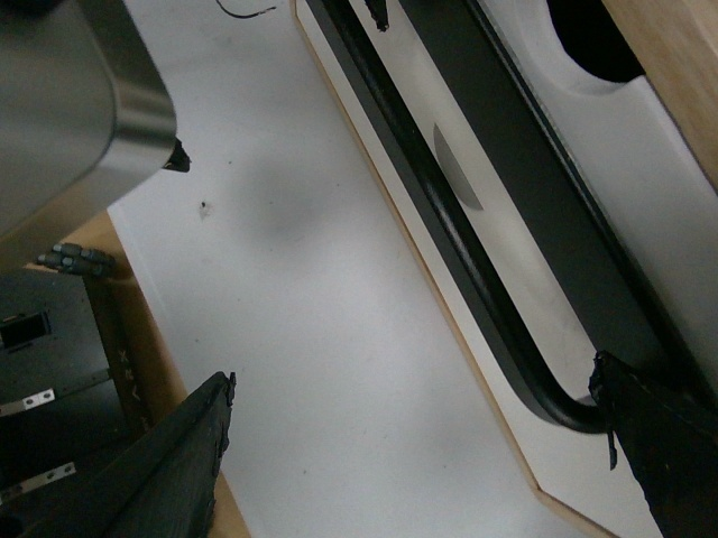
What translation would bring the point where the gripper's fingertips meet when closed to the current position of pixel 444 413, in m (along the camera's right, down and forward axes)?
(0.044, 0.062, 0.172)

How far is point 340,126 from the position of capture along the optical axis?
0.992ft

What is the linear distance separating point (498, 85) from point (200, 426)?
10.7cm

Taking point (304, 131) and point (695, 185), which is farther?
point (304, 131)

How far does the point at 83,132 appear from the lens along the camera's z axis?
3.16 inches

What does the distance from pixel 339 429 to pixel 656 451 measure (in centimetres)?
20.2

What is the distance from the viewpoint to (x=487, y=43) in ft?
0.370

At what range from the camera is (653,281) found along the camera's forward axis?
4.06 inches

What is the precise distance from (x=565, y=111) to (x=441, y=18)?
4.4 centimetres

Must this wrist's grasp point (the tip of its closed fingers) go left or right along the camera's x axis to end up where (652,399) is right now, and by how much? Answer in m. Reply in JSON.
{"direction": "right", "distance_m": 0.047}

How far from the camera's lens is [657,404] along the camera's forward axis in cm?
8.2

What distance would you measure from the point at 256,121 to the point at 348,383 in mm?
181

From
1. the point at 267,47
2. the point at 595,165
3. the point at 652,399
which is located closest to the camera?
the point at 652,399

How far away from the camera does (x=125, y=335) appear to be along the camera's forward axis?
1.022 metres

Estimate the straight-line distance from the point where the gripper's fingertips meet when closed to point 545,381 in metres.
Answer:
0.035

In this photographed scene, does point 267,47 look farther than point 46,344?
No

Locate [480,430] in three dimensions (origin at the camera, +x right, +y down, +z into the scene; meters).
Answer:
(0.074, 0.096, 0.272)

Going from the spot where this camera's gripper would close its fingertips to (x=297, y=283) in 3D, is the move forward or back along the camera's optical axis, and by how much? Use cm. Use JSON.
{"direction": "forward", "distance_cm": 17.9}

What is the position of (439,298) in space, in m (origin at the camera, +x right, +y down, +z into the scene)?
(0.049, 0.015, 0.277)

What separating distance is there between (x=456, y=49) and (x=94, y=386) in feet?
3.057

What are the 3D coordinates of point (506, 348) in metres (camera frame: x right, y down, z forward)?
(0.034, 0.017, 0.103)

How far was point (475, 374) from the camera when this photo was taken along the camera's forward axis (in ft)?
0.898

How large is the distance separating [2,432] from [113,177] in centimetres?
97.6

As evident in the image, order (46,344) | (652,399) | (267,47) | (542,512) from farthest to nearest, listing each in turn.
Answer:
(46,344), (267,47), (542,512), (652,399)

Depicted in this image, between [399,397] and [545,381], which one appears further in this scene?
[399,397]

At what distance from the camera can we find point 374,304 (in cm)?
28.1

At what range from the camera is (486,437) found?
27.1 centimetres
